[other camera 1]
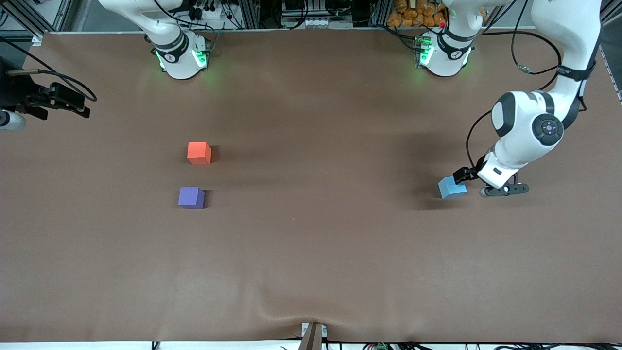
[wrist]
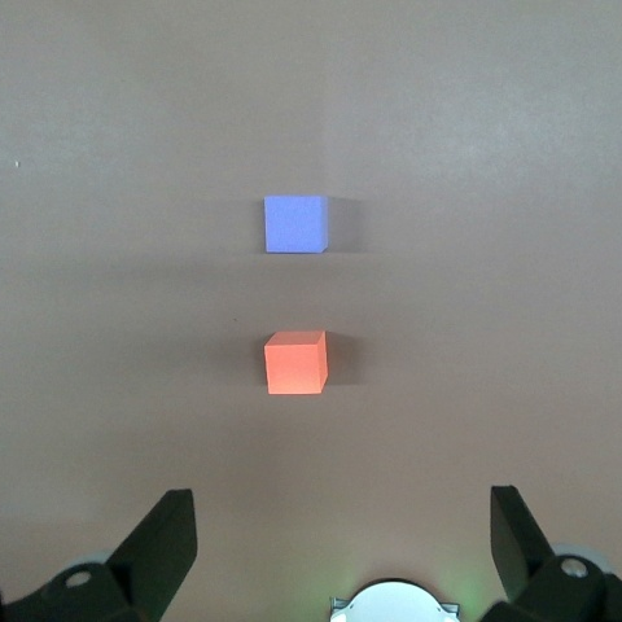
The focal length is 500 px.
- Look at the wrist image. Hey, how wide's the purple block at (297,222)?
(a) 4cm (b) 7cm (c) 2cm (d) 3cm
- (b) 7cm
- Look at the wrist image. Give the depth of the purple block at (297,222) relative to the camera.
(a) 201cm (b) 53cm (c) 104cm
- (b) 53cm
